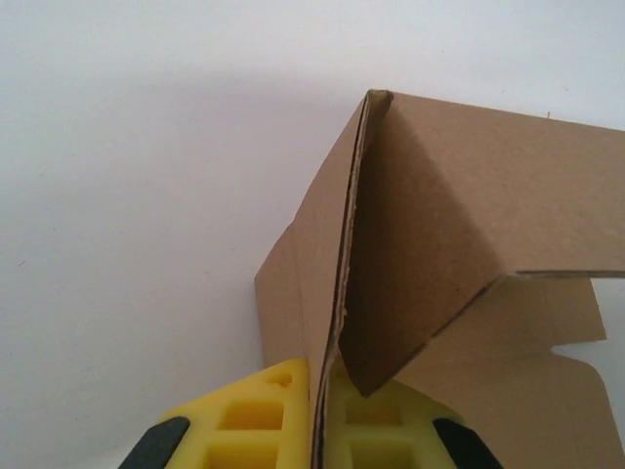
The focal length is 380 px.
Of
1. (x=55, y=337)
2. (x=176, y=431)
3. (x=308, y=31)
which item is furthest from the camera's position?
(x=308, y=31)

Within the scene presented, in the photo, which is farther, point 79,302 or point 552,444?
point 552,444

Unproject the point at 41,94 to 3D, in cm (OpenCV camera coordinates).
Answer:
(-10.4, -5.4, 14.7)

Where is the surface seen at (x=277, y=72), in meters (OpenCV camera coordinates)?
(-0.015, -0.080, 0.189)

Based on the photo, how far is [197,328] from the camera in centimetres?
14.0

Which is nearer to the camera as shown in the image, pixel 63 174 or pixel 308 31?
pixel 63 174

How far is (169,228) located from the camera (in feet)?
0.486

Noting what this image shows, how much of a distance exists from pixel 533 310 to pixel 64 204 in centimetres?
21.4

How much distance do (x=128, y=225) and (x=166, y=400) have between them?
64mm

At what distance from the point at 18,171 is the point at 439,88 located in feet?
0.698

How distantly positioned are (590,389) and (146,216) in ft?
0.740

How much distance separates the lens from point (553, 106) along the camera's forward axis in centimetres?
26.0

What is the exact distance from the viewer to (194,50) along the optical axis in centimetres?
17.6

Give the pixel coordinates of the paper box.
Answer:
(459, 215)

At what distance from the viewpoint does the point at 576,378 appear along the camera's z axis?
0.623ft

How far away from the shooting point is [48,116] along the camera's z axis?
0.145 metres

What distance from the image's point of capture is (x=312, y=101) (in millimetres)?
191

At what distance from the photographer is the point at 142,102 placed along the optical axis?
16.0 centimetres
